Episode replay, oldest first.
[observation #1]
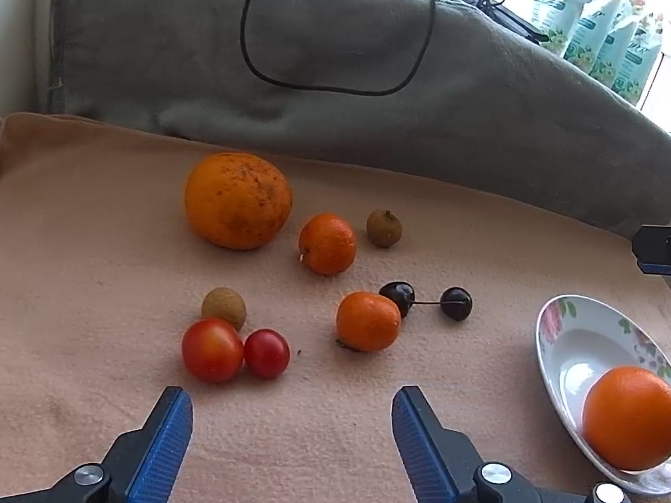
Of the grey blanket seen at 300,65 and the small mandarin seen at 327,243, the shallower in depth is the small mandarin.
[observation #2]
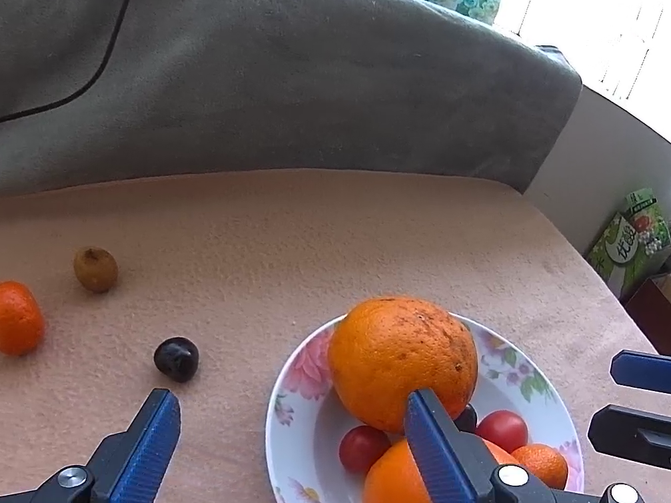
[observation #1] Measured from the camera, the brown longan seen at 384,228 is 30.6 cm away.
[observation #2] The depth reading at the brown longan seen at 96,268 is 22.8 cm.
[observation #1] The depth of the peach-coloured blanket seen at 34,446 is 15.1 cm.
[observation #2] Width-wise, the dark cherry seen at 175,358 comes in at 2.4 cm.
